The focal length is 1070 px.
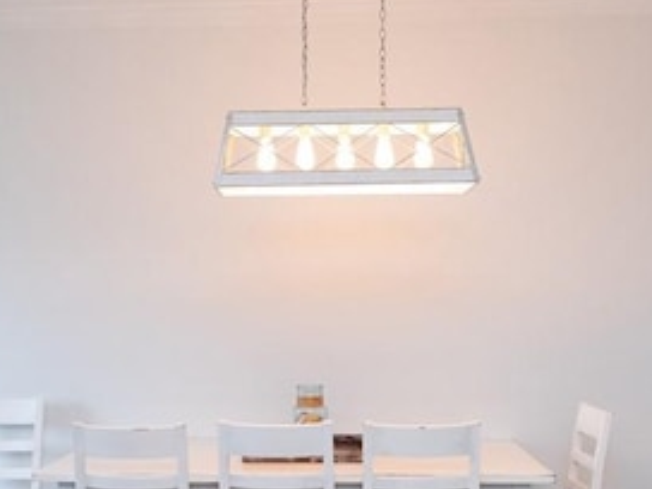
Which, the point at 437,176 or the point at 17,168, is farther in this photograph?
the point at 17,168

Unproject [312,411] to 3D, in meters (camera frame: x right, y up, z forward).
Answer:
(-0.05, -0.66, 4.24)

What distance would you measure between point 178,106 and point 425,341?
147 centimetres

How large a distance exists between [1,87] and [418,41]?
183 cm

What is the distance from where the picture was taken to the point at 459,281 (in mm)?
4619

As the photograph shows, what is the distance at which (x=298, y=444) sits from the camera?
3440 mm

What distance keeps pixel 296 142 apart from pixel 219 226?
925 millimetres

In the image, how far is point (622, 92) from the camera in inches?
184

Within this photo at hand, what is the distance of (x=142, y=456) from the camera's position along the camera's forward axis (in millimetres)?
3481

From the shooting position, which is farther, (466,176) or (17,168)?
(17,168)

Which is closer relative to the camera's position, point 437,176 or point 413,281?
point 437,176

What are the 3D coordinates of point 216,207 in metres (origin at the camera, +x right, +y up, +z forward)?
(-0.47, 0.16, 4.64)

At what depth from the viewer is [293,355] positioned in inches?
181

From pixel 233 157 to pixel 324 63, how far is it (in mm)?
1035

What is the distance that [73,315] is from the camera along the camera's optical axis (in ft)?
15.2

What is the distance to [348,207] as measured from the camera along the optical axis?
4.63m

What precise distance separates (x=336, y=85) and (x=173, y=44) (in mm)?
733

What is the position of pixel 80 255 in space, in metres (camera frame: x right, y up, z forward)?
(-1.08, -0.05, 4.65)

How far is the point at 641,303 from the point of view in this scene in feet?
15.1

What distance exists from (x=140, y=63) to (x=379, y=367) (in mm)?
1685

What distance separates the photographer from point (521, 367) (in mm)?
4600
